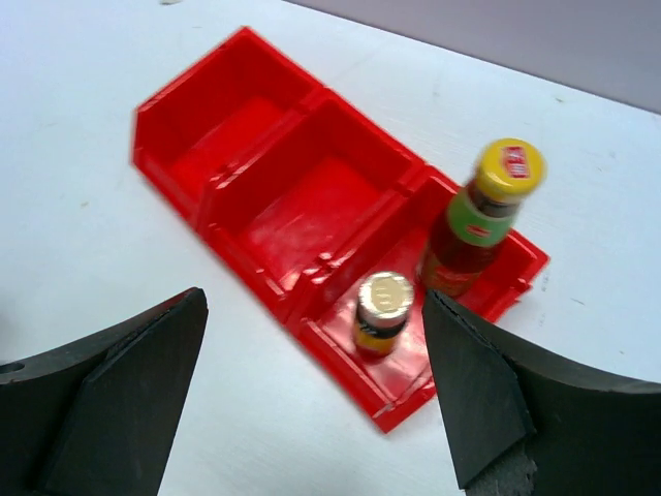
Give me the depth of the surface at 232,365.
37.0 cm

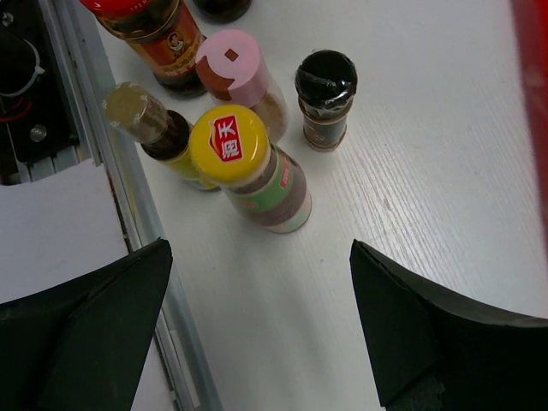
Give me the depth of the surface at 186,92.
33.2 cm

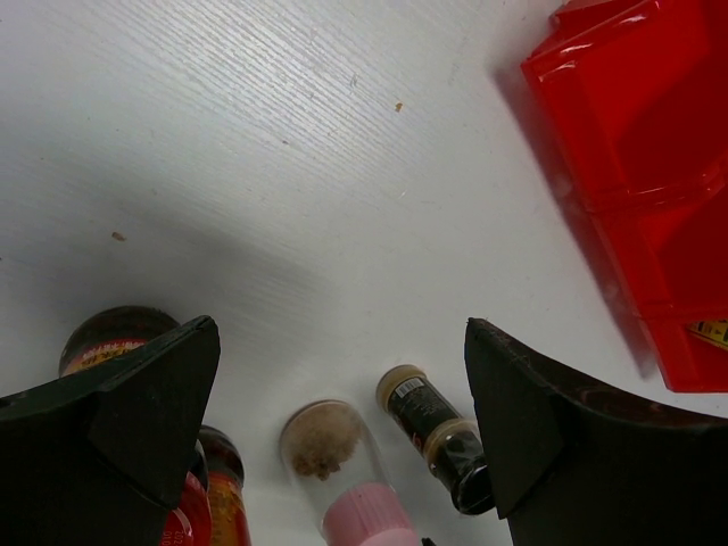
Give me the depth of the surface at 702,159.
27.4 cm

